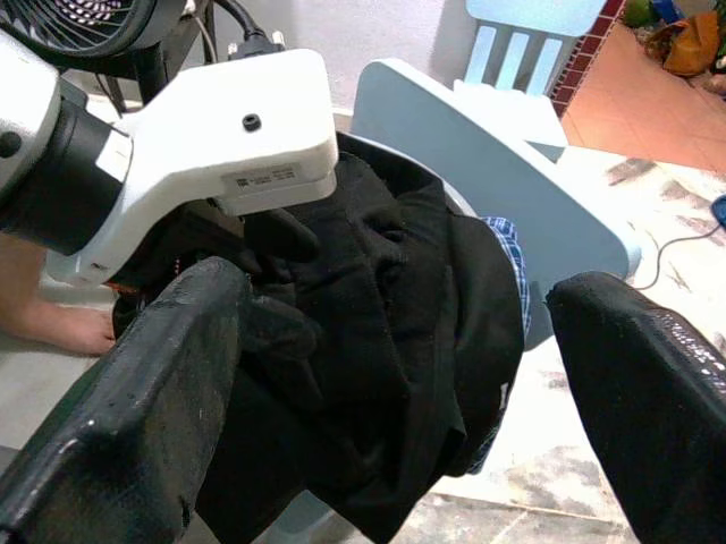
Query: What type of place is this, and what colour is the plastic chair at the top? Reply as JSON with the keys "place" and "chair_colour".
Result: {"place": "indoor room", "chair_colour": "light blue"}
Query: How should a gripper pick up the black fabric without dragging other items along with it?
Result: Pinch a single loose fold and lift it slowly so it separates from whatever is beneath.
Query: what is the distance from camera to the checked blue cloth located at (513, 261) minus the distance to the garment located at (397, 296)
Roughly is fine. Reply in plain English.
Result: That's about 0.07m.
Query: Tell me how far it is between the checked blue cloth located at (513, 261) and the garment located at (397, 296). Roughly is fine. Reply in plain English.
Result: The distance is about 0.12m.
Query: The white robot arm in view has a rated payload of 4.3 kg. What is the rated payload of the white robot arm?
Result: 4.3 kg
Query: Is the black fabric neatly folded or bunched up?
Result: It is bunched up, with loose parts hanging down.
